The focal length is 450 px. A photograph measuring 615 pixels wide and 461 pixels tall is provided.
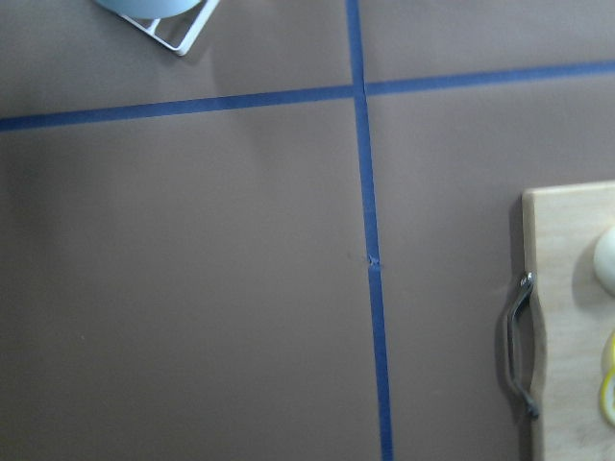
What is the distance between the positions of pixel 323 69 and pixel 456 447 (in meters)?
0.321

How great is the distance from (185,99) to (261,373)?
0.223 meters

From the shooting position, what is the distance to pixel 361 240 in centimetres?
35.2

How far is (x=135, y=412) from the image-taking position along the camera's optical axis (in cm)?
36.1

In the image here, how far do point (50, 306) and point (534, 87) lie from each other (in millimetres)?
416

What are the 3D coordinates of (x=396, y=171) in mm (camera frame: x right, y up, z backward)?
(69, 48, -348)

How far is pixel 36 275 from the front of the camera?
352mm

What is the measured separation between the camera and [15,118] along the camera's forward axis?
343 millimetres

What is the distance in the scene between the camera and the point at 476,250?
353 millimetres

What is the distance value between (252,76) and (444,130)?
154 millimetres

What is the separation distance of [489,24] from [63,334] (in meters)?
0.411

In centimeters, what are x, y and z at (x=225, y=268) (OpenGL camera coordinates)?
(-6.5, -2.8, -35.3)

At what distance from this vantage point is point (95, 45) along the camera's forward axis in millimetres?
340

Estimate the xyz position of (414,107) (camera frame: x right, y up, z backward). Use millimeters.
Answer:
(82, 97, -345)

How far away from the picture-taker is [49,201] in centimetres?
34.8

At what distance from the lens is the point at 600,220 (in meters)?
0.338

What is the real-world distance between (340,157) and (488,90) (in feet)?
0.409

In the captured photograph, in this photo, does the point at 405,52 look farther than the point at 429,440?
No

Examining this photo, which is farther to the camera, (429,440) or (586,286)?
(429,440)

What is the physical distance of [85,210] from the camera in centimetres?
34.9
